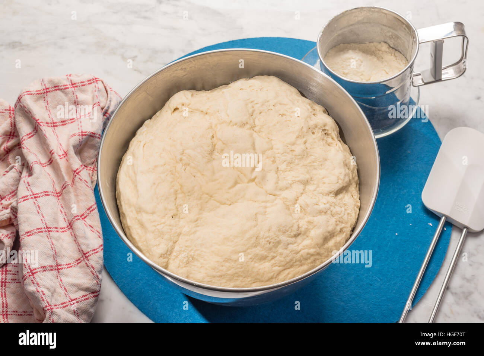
(1) How far off is the stainless steel mixing bowl from whoever took this picture?
Solution: I'd estimate 73.4 cm.
(2) How far off is the thin metal handle located at (422, 270) from whoever took this picture?
Solution: I'd estimate 73.3 cm.
(3) How far off is the risen dough located at (238, 198) from whoever took this picture?
Solution: I'd estimate 66.0 cm.
